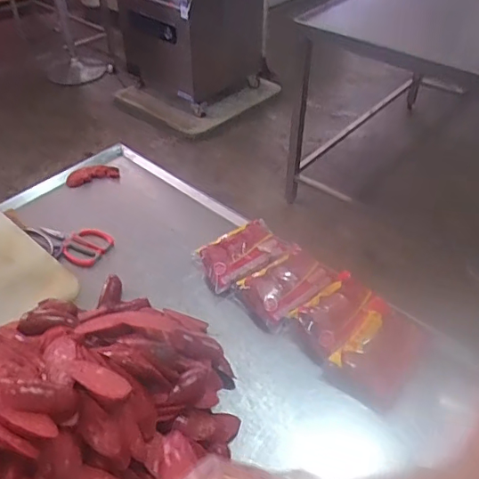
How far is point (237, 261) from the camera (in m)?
0.831
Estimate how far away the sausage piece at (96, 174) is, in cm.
105.3
